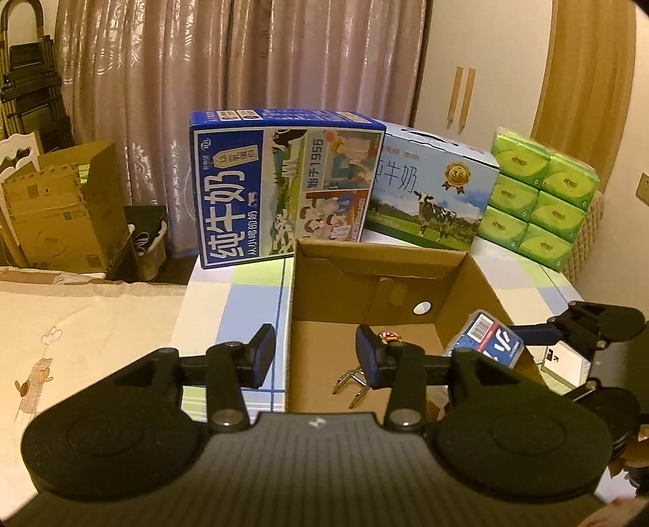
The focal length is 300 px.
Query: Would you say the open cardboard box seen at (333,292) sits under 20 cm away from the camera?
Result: nope
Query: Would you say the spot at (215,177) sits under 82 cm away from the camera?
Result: yep
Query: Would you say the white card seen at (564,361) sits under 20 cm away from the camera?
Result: nope
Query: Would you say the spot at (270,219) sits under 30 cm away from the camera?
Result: nope
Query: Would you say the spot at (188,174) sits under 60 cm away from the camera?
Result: nope
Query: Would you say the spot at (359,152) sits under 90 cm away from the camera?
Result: yep
